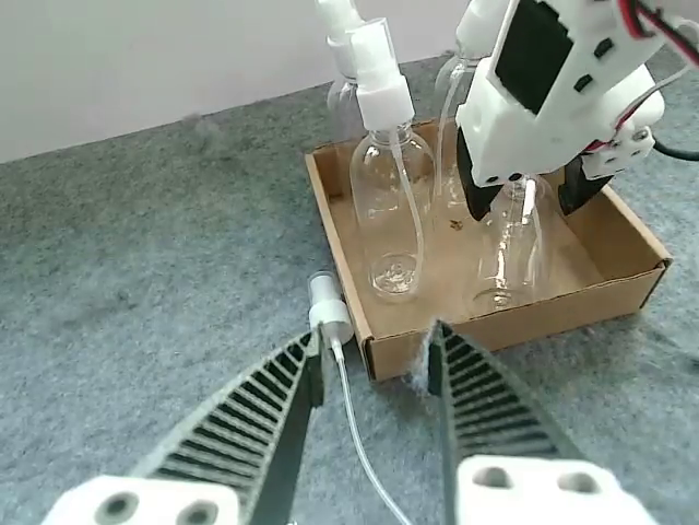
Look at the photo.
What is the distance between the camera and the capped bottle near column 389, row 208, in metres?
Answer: 0.236
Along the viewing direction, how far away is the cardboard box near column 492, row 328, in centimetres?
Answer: 23.3
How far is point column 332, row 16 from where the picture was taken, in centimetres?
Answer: 23.3
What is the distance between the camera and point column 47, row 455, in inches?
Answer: 9.7
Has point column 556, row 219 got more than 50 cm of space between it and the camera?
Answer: no
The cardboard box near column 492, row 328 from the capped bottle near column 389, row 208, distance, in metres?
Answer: 0.075
